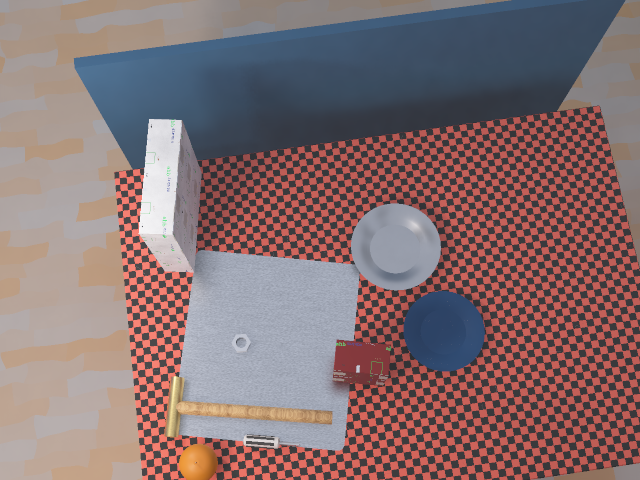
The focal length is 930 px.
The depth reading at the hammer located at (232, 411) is 172 centimeters.
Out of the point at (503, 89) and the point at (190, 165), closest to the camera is the point at (190, 165).
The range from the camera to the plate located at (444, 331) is 178 centimeters.
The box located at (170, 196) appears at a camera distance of 157 centimeters.
